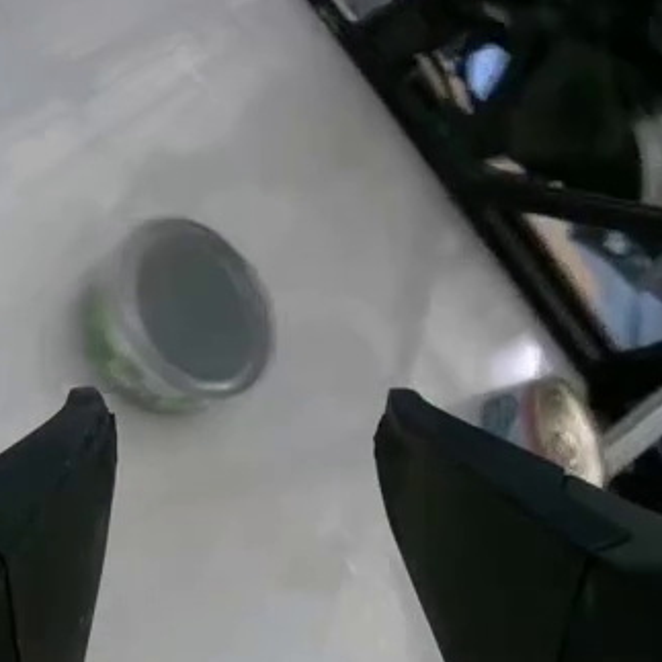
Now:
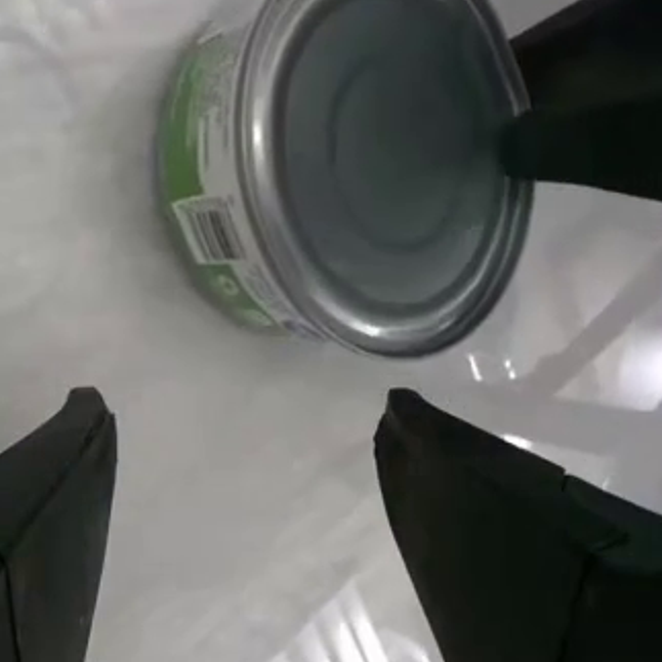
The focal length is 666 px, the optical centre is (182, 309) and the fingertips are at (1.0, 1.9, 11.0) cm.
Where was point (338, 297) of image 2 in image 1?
[201, 379]
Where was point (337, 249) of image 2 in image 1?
[192, 359]
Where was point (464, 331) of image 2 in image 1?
[265, 372]
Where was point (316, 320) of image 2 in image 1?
[192, 392]
